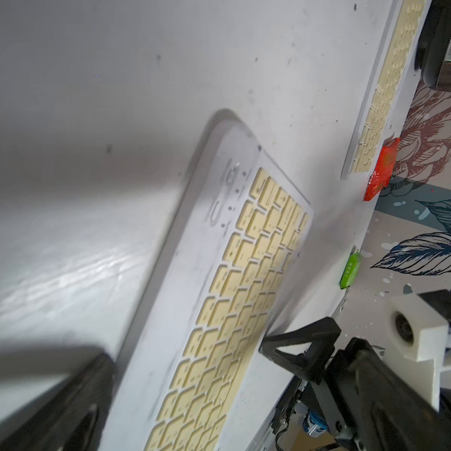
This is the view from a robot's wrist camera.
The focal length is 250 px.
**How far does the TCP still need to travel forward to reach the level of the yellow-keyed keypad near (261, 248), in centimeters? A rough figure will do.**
8 cm

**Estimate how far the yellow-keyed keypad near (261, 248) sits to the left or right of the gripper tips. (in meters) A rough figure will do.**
0.02 m right

